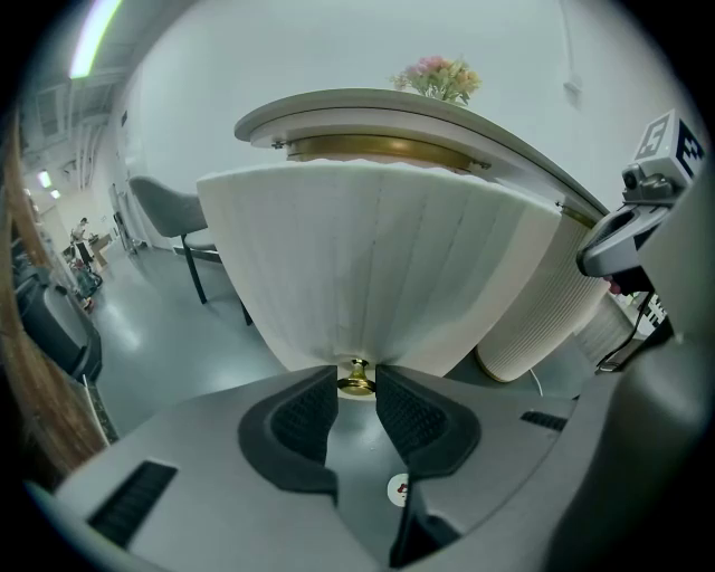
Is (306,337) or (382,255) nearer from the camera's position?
(382,255)

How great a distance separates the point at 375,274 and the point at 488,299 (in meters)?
0.07

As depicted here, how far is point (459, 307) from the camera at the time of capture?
0.285 feet

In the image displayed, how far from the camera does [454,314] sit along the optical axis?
0.294 feet

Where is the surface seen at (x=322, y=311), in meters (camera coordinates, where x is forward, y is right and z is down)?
(0.094, -0.019, 0.017)

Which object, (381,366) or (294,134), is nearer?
(381,366)

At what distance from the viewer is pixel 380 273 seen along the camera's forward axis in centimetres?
7.7

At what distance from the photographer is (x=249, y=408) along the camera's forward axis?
46 millimetres

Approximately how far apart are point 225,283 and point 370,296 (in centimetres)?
134.7

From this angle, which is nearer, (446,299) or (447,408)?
(447,408)

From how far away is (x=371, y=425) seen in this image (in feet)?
1.65

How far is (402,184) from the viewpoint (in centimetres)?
5.4

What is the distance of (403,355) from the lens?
0.339 feet

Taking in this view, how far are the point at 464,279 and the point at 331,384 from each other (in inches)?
3.78

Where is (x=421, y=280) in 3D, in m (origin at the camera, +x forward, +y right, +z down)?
(0.078, 0.032, 0.000)

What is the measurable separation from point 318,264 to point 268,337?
8.2 cm

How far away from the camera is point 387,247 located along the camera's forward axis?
7.0cm

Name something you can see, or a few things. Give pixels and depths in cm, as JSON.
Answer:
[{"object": "drawer", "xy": [369, 258], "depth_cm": 7.4}, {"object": "small brass knob", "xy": [355, 383], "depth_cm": 9.8}]
